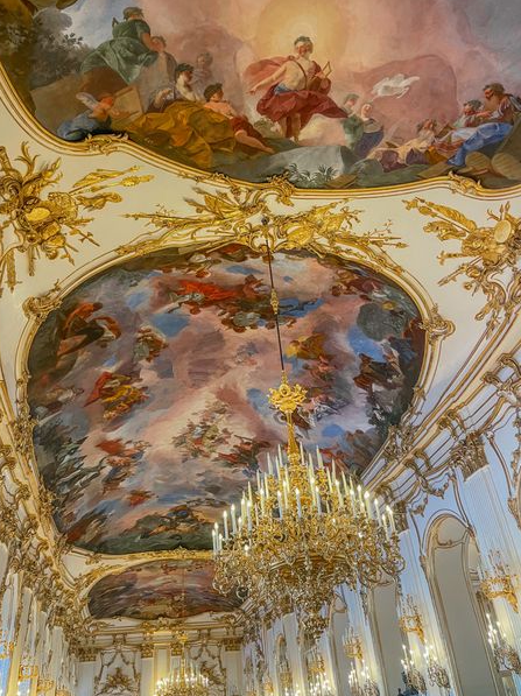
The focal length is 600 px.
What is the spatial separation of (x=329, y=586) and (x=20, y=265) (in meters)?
5.78

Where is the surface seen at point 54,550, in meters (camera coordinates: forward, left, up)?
(16.25, 5.64, -5.54)

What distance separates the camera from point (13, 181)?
6.80 m

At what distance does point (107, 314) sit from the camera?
1002cm

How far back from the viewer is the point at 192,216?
27.2 ft

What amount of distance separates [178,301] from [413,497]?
22.6ft

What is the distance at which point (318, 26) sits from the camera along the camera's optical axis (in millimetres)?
6185

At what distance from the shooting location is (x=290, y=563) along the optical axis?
717 cm

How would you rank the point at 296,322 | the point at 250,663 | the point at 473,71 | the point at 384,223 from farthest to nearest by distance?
1. the point at 250,663
2. the point at 296,322
3. the point at 384,223
4. the point at 473,71

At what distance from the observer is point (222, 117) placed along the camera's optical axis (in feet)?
22.3

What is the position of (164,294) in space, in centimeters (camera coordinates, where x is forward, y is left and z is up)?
(1010, 162, 91)

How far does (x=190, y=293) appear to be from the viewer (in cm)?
1021

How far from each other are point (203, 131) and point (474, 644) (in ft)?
34.0

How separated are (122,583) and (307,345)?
17325 millimetres

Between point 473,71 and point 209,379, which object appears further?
point 209,379

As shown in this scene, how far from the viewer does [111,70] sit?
6078 millimetres

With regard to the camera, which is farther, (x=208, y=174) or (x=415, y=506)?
(x=415, y=506)

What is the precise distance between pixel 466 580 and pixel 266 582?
627 cm

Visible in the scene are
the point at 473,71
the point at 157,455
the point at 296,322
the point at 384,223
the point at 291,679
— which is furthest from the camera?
the point at 291,679

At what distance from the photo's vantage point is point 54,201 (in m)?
7.31

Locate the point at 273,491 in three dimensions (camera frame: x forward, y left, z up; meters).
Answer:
(8.31, -0.18, -2.00)

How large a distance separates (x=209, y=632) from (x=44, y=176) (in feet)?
89.9

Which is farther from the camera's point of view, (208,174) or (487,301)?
(487,301)
